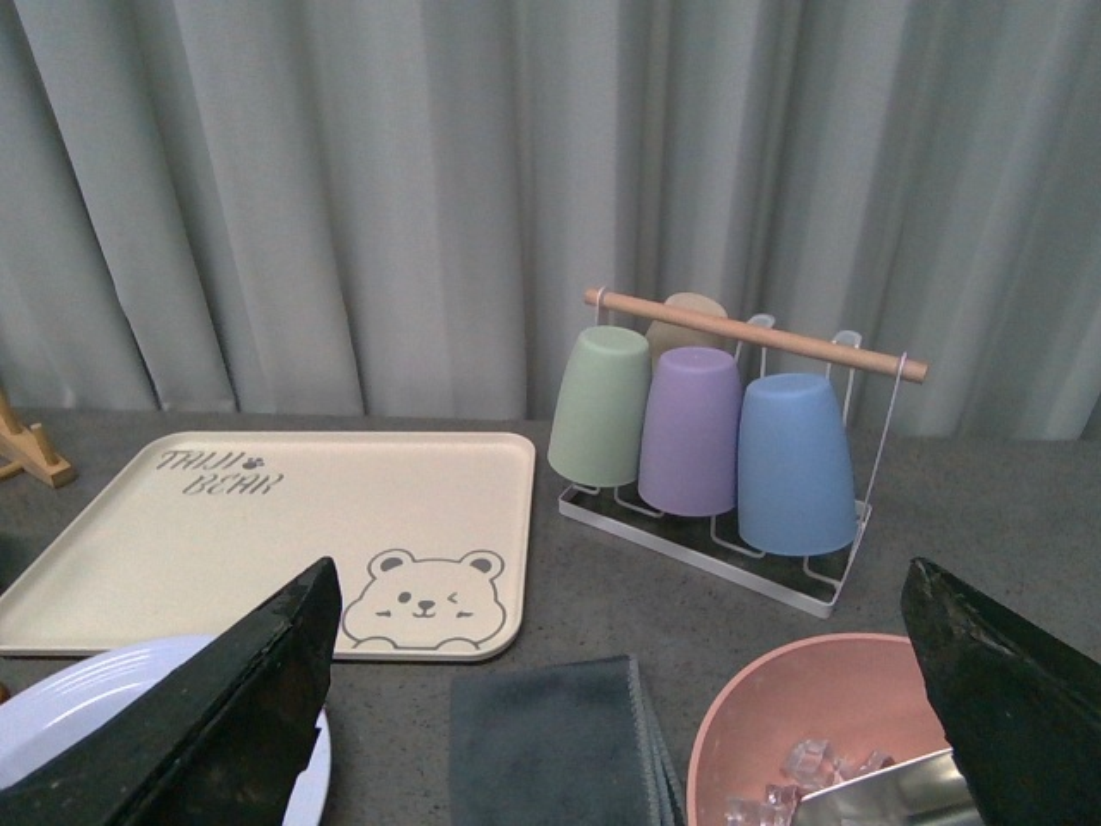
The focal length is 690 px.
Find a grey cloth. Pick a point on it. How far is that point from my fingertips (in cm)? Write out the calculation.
Where the fingertips would meet: pixel (605, 575), depth ≈ 10.0 cm
Grey cloth: pixel (551, 747), depth ≈ 38.0 cm
Forward = object depth - fingertip depth = 38.0 - 10.0 = 28.0 cm
Right of the fingertips ≈ -0.8 cm
Down from the fingertips ≈ 15.9 cm
Distance = sqrt(forward^2 + right^2 + down^2) = sqrt(28.0^2 + (-0.8)^2 + 15.9^2) = 32.2 cm
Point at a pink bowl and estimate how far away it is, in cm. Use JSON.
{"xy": [807, 730], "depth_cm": 34.6}
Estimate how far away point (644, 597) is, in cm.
49.8
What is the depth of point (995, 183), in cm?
58.6
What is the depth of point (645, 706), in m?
0.393
